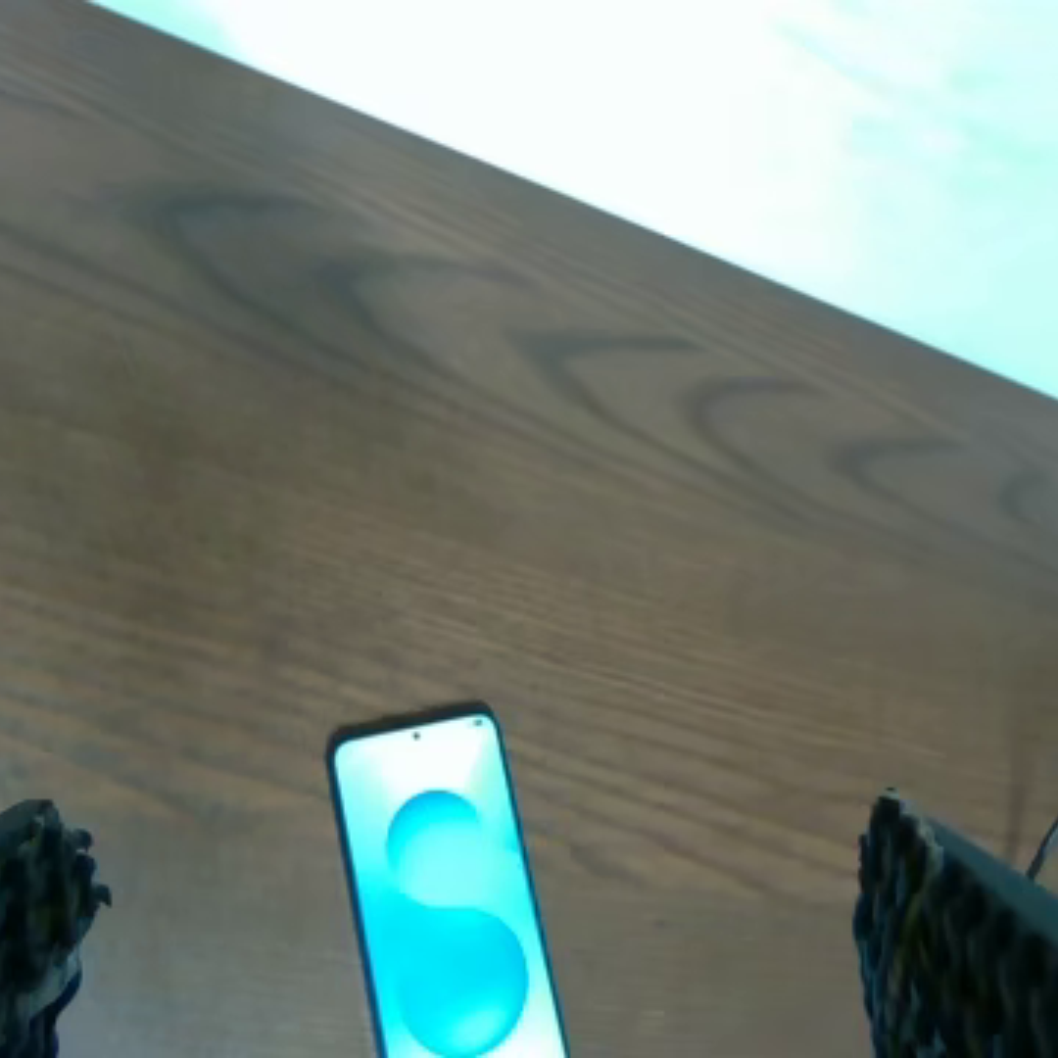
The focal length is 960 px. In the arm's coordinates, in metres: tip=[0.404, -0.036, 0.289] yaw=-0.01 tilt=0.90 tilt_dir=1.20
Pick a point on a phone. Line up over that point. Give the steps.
Phone: pixel (459, 980)
Where the gripper would land: (146, 884)
Error right in the picture ≈ 0.120 m
Error up in the picture ≈ -0.033 m
Picture right, in the arm's axes = (cos(yaw), sin(yaw)) = (cos(-0.01), sin(-0.01)) = (1.000, -0.010)
Picture up, in the arm's axes = (-sin(yaw), cos(yaw)) = (0.010, 1.000)
Move = error right × picture right + error up × picture up = 0.120 × (1.000, -0.010) + (-0.033) × (0.010, 1.000) = (0.120, -0.034) m
Goal = tip + move = (0.404, -0.036) + (0.120, -0.034) = (0.524, -0.070) m
Length of the move = √(0.120² + (-0.034)²) = 0.125 m
Lined up to begin with (within 0.02 m)? 0.125 ≥ 0.02, so no
